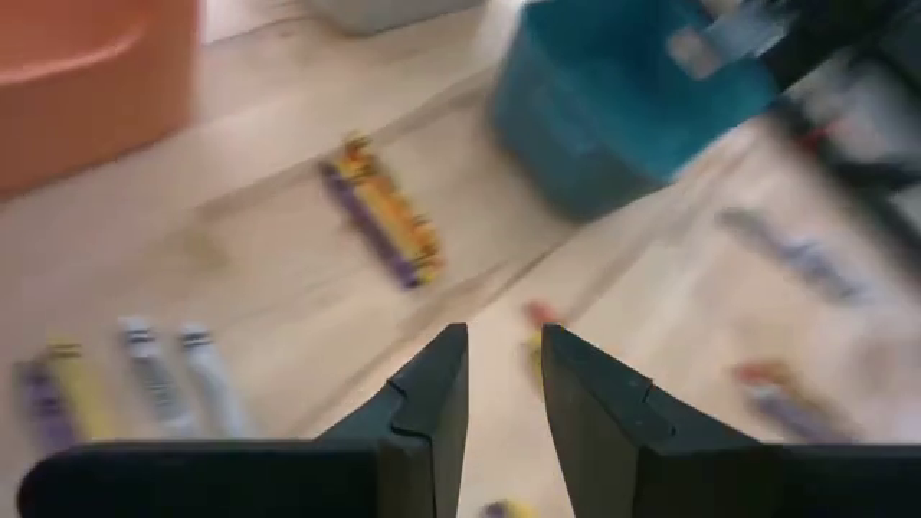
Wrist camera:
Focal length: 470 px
Which gripper side, right or left, should face away from the purple crayon located at (43, 400) for a sideways push, as the camera sees it?
Right
Suppose the yellow crayon located at (68, 367) gets flicked horizontally so it crosses the whole picture before leaving. Does it go left or right?
Right
Should the gripper head left in the camera's view if it wants to get sideways closer to the yellow crayon located at (68, 367)?
Yes
